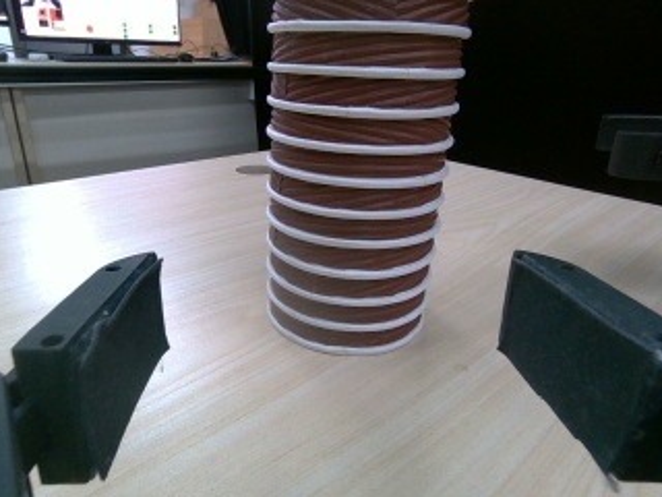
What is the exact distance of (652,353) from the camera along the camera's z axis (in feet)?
0.22

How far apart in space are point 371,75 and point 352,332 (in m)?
0.11

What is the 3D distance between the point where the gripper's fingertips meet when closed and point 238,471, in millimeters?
88

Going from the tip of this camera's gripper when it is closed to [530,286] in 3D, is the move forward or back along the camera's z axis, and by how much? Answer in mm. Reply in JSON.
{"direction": "back", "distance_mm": 18}

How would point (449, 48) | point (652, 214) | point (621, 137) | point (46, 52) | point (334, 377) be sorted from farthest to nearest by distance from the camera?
point (46, 52)
point (652, 214)
point (621, 137)
point (334, 377)
point (449, 48)

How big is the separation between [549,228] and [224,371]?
0.32 m

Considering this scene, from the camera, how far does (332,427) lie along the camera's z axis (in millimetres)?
176

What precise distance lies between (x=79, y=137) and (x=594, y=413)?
163.1 centimetres

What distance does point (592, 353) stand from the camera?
0.256 feet

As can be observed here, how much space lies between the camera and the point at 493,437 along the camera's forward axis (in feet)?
0.58

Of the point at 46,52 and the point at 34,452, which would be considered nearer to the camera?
the point at 34,452

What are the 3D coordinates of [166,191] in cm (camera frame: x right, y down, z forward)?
(-16.9, -5.8, 44.4)

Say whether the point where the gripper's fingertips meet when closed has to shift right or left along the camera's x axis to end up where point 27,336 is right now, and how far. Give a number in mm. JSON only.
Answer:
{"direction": "left", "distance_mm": 46}

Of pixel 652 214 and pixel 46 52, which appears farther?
pixel 46 52

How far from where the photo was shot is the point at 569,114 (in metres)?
0.66

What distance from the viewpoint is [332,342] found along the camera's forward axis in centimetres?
21.7

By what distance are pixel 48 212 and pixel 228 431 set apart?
312 mm

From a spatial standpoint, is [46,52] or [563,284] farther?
[46,52]

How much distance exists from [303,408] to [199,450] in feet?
0.14

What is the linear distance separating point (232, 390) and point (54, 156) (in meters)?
1.50

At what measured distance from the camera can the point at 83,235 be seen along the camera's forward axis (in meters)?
0.33

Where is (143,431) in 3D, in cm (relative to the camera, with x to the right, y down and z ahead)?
(-7.2, 7.0, 16.5)

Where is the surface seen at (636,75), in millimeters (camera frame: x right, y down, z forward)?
(381, -218, 599)

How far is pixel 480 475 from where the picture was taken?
0.16 m

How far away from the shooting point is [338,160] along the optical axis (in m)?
0.18

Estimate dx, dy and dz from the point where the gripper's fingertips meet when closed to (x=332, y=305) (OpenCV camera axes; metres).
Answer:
(0.000, 0.020, 0.097)

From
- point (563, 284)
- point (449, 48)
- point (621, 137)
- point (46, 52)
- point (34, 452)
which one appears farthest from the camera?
point (46, 52)
